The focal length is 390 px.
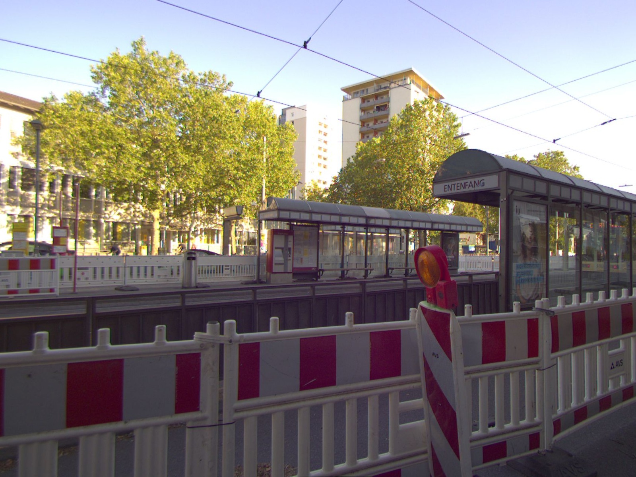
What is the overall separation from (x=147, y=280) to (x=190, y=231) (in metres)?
35.9

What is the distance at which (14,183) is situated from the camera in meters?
33.4

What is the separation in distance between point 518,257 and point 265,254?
9939mm

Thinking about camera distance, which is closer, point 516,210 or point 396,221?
point 516,210

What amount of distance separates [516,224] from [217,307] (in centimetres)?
682

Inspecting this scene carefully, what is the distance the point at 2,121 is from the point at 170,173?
45.9ft

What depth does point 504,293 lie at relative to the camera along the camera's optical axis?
6.34 meters

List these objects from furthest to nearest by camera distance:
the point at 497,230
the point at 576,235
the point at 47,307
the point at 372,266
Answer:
the point at 372,266 > the point at 47,307 > the point at 576,235 > the point at 497,230

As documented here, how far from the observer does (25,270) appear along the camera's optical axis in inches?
457

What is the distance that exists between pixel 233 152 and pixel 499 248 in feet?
108

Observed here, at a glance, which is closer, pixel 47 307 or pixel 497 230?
pixel 497 230

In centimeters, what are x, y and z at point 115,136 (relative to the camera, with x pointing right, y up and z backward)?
(-1372, 665, -2786)

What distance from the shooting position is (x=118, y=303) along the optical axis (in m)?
10.2

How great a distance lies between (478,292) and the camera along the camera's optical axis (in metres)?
6.04

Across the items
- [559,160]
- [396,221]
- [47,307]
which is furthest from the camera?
[559,160]

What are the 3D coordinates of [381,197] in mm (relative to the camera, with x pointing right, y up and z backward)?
(8475, 5247, -51624)

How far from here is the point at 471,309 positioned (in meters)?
5.89

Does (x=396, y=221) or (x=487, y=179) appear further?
(x=396, y=221)

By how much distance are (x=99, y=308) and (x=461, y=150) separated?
8520 mm

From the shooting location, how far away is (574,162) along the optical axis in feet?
211

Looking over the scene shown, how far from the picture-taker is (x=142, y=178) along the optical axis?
34498 millimetres

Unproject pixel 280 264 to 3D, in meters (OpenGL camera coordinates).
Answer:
(-1.40, -0.92, -14.80)

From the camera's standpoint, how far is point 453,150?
7214mm
